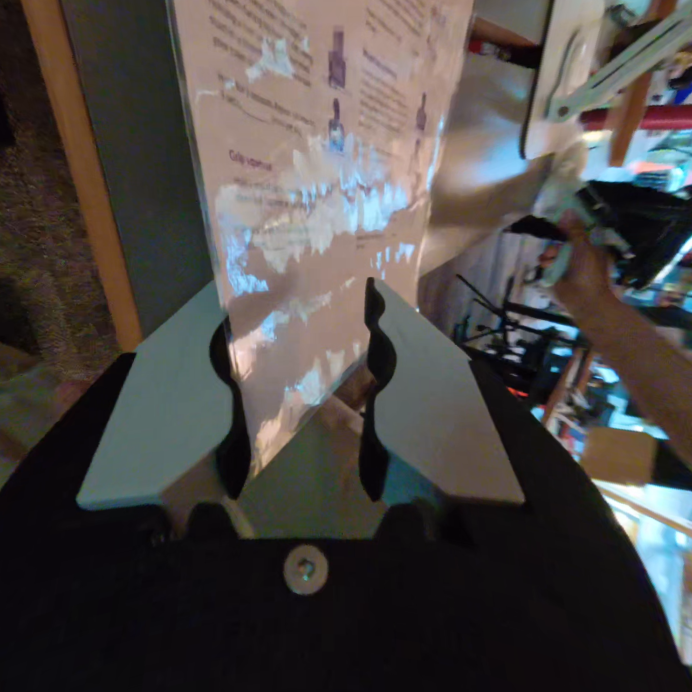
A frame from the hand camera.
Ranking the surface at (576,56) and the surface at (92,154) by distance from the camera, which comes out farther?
the surface at (576,56)
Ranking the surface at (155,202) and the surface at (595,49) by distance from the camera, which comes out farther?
the surface at (595,49)
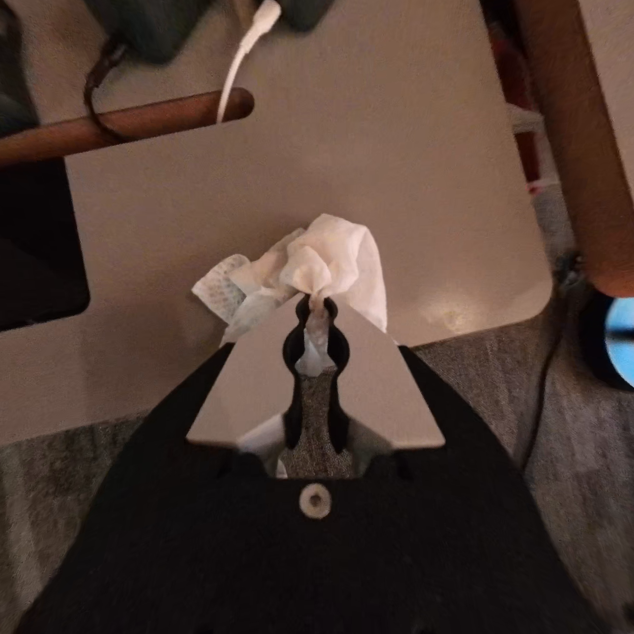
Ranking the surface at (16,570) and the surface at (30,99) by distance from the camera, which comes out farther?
the surface at (16,570)
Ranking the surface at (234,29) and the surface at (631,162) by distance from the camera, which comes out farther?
the surface at (234,29)
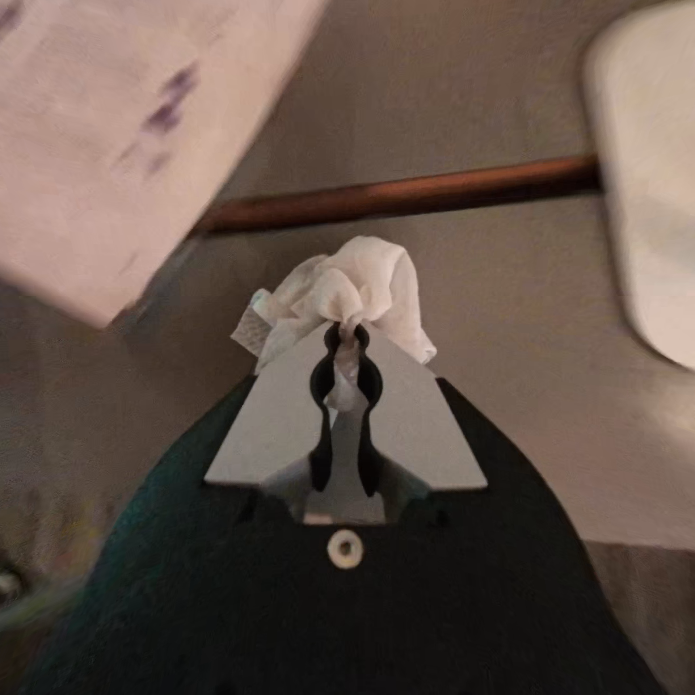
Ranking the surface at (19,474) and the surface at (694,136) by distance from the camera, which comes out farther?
the surface at (19,474)
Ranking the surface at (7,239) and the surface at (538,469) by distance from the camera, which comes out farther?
the surface at (7,239)
